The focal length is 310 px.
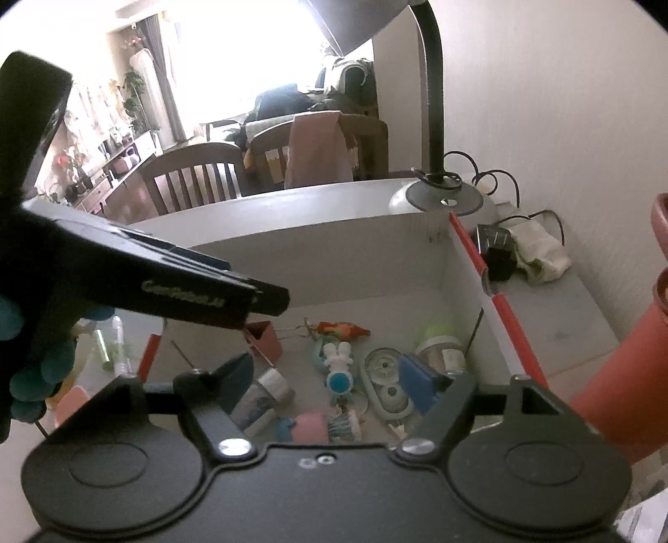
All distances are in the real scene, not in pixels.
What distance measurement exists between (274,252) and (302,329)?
0.087 meters

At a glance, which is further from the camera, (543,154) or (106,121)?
(106,121)

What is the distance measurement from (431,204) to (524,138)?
27.2 centimetres

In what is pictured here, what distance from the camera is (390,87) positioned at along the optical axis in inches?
63.04

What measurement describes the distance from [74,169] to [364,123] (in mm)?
3131

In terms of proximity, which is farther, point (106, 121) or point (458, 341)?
point (106, 121)

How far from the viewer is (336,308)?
347 mm

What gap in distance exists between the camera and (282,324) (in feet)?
1.113

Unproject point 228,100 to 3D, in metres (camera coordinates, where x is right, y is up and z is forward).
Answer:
(-1.360, 2.555, 3.632)

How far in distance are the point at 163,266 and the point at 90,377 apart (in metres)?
0.371

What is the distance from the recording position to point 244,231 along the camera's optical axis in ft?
1.631

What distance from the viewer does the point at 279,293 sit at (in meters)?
0.149

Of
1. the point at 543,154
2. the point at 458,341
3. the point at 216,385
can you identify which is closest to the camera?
the point at 216,385

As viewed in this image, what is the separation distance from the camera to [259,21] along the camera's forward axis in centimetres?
309.8

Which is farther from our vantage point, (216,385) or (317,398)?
(317,398)

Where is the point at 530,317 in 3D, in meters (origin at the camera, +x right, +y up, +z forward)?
(0.231, -0.037, 0.298)

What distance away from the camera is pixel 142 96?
10.617 ft

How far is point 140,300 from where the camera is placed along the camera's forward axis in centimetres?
8.6

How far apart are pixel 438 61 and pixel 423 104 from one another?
5.510 feet

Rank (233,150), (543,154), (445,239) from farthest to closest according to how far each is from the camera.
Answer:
(233,150) > (543,154) > (445,239)

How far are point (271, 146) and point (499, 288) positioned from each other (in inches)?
32.27

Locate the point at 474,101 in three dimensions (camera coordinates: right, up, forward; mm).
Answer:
(354, 438, 589)

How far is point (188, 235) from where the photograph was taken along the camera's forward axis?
1.708 feet
